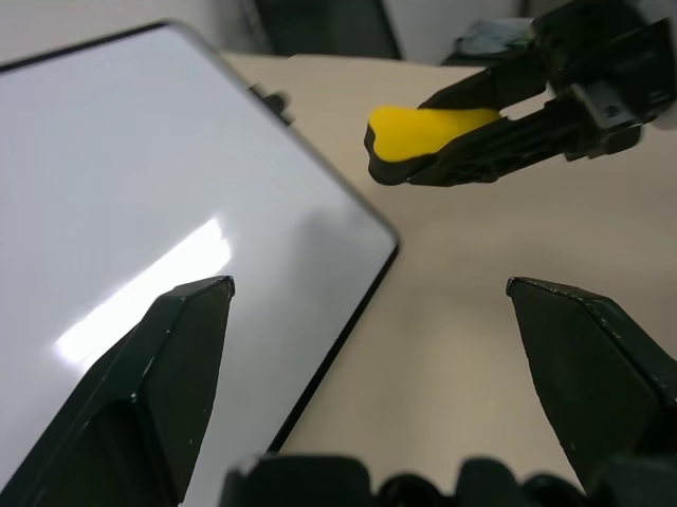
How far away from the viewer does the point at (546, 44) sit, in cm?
17.0 cm
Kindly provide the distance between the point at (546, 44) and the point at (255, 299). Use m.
0.167 m
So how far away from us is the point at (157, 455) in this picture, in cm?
6.4 cm
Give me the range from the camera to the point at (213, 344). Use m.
0.089 m
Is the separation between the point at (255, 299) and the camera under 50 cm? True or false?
true
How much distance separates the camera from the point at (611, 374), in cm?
6.7 cm
